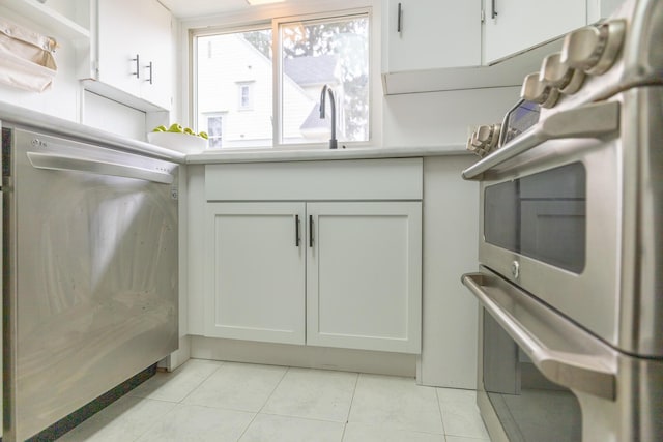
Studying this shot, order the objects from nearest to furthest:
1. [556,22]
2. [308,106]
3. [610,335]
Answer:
[610,335], [556,22], [308,106]

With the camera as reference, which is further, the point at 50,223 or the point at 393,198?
the point at 393,198

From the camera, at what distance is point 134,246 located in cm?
121

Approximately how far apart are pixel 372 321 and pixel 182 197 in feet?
3.40

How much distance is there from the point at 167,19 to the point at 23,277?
1788mm

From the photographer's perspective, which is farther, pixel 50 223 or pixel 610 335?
pixel 50 223

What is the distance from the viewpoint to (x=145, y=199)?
126cm

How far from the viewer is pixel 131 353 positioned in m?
1.18

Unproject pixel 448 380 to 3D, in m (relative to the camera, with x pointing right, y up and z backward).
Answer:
(0.48, -0.65, -1.31)

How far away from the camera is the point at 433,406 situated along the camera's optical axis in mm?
1187

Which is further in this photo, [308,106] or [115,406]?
[308,106]

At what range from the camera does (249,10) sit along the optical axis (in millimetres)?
1969

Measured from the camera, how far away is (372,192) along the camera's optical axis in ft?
4.39

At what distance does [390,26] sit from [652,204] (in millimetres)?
1333

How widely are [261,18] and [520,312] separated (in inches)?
83.1

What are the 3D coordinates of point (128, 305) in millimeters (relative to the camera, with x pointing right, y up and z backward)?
(-737, -309, -1173)

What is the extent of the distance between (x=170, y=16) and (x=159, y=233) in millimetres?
1493

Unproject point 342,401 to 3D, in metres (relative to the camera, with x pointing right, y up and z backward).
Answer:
(0.04, -0.68, -1.21)

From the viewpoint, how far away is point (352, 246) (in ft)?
4.49

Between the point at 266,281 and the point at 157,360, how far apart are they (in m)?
0.53

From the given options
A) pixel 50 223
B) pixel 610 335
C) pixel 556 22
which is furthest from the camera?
pixel 556 22

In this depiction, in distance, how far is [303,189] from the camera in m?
1.40

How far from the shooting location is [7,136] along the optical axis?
2.67 ft
